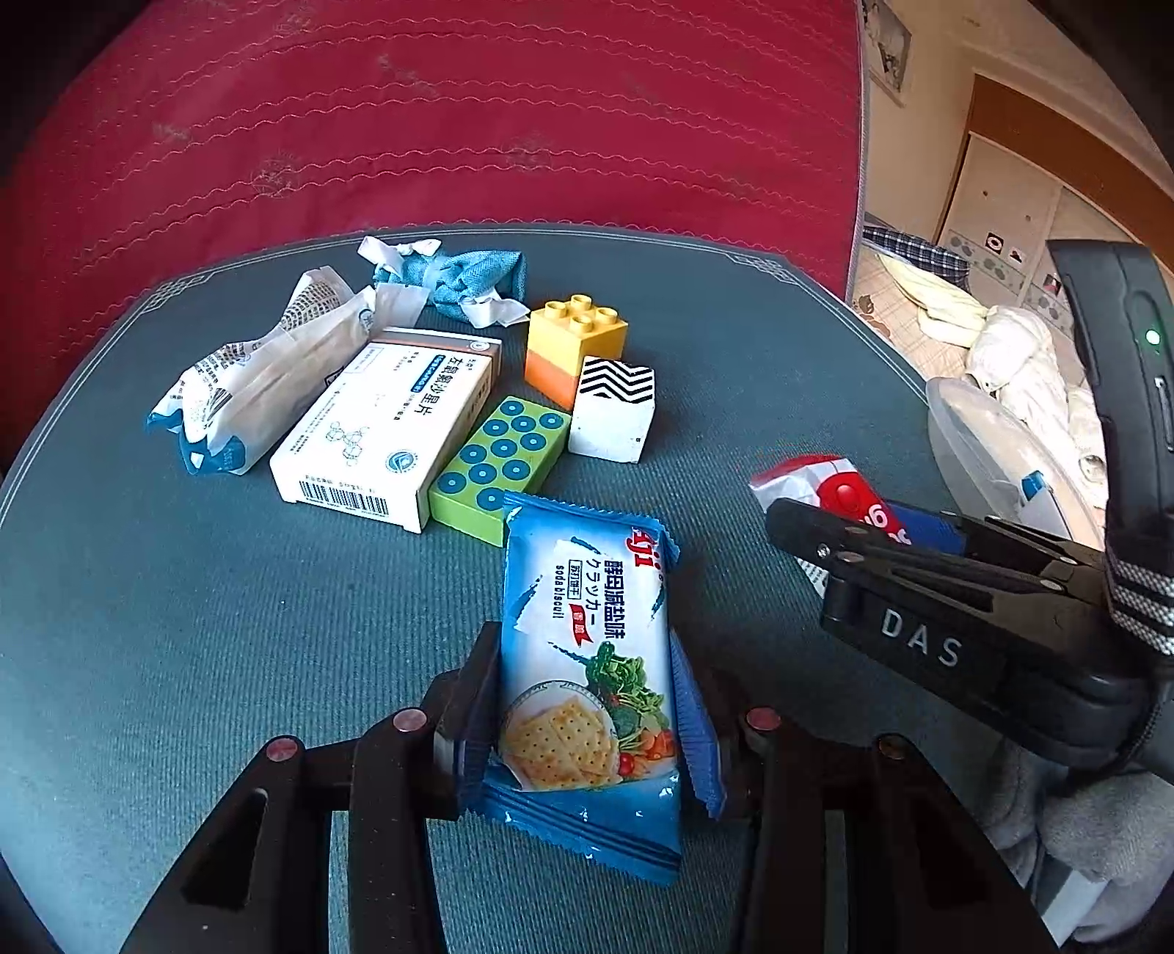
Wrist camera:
Judging by the image, how wide do you think the zigzag-patterned box at (617, 395) is, in centimetres? Something like 2.9 centimeters.
What's the camera's distance to the blue cracker packet at (585, 773), in centimetres? It's 8.9 centimeters away.
I want to know how far the zigzag-patterned box at (617, 395) is from the camera. Report lengths in centimetres. Maybe 16.5 centimeters.
